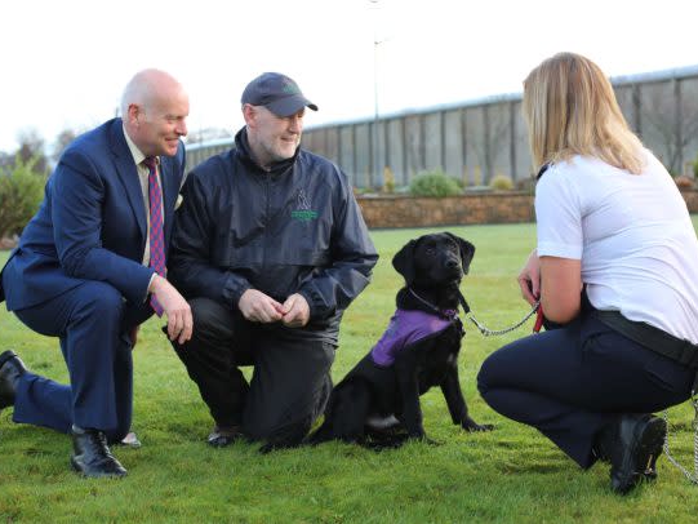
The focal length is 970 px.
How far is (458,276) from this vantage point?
4.50 metres

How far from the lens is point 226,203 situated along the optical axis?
14.9 feet

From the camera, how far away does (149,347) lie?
24.0 feet

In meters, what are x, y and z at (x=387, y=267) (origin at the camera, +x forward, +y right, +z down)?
(14.03, 0.56, 0.08)

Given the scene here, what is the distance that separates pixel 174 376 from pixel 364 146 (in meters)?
56.5

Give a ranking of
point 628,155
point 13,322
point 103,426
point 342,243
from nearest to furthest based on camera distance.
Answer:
point 628,155
point 103,426
point 342,243
point 13,322

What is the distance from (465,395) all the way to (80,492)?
7.82 feet

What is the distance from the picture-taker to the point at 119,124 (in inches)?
169

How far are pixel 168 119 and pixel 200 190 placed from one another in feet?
1.65

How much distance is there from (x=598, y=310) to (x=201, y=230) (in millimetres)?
1982

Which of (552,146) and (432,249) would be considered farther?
(432,249)

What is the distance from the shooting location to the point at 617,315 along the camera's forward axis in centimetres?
333

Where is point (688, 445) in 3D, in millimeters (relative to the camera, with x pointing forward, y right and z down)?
(4068, 1425, 772)

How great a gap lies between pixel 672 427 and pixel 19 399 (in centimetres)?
312

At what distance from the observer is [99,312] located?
13.0ft

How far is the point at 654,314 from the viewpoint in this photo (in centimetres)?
325

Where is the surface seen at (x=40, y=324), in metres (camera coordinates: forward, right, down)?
(4.22, -1.34, 0.27)

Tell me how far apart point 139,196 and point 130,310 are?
19.5 inches

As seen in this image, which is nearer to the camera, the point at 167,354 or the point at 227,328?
the point at 227,328

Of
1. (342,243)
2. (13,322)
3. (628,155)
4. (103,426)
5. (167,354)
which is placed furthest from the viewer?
(13,322)

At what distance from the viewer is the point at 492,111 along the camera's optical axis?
5168cm

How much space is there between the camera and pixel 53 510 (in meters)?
3.40
